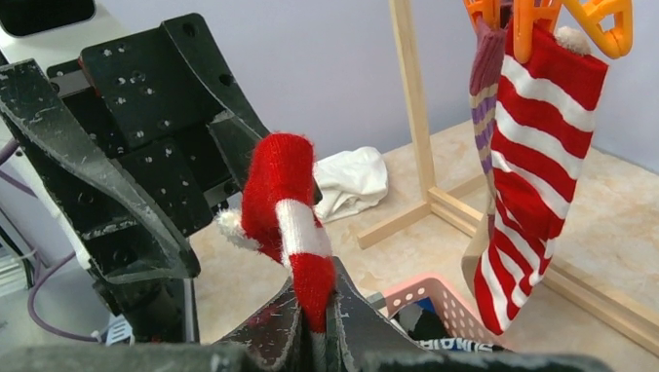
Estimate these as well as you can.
Tell me the distance from the camera to the spot at pixel [402, 204]. (in m) -> In camera coordinates, the spot at pixel [402, 204] has a depth of 0.713 metres.
The spot at pixel [376, 46] is how far from the camera? (in m) -> In this image, the depth of the spot at pixel [376, 46] is roughly 0.840 metres.
Distance from camera: which is greater, the spot at pixel [240, 304] or the spot at pixel [82, 148]? -> In terms of distance to the camera, between the spot at pixel [240, 304] and the spot at pixel [82, 148] the larger belongs to the spot at pixel [240, 304].
What's the camera's distance to the spot at pixel [205, 52]? (in m) -> From the lens, the spot at pixel [205, 52] is about 0.210 metres away.
In this picture, how far from the camera is the spot at pixel [404, 67]? (in m) -> The spot at pixel [404, 67] has a depth from the camera of 0.561 metres.
